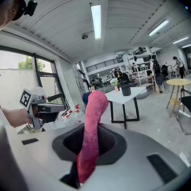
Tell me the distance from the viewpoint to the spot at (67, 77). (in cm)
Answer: 193.7 centimeters
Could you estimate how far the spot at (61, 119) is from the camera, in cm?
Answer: 98.1 centimeters
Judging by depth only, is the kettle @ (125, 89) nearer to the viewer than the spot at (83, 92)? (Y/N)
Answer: Y
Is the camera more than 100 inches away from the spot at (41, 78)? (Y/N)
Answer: N
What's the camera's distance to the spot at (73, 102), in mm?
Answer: 2157 millimeters
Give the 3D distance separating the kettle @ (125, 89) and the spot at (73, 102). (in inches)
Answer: 76.7 inches
